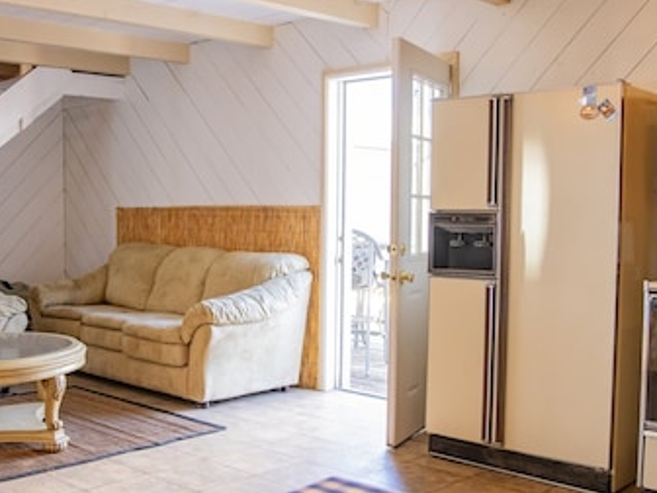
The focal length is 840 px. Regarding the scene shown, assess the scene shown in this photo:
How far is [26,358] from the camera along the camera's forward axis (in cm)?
396

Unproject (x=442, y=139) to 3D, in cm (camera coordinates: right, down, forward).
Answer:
(54, -51, 408)

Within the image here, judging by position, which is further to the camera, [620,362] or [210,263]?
[210,263]

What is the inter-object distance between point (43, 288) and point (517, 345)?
153 inches

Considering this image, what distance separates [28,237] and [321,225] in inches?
132

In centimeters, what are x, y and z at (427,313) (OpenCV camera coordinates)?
(52, 36, 449)

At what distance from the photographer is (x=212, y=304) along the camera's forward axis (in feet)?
16.2

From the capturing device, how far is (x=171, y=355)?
16.7ft

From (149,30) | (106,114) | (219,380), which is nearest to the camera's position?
(219,380)

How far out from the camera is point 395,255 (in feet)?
13.7

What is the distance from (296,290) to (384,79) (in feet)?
4.82

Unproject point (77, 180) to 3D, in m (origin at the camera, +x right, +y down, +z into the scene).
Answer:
(-2.34, -0.61, 7.67)

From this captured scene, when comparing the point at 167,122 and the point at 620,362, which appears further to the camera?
the point at 167,122

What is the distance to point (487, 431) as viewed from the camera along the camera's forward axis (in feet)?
12.9

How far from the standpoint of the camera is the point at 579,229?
3.66 m

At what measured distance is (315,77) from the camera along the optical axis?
560cm

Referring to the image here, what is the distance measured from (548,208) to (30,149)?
17.5 feet

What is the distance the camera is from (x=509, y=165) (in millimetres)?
3867

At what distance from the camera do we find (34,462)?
3.90 m

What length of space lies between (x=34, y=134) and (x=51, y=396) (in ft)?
13.5

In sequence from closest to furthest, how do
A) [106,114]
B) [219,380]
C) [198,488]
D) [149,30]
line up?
[198,488] < [219,380] < [149,30] < [106,114]

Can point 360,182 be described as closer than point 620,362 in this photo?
No

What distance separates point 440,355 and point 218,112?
3.02 m
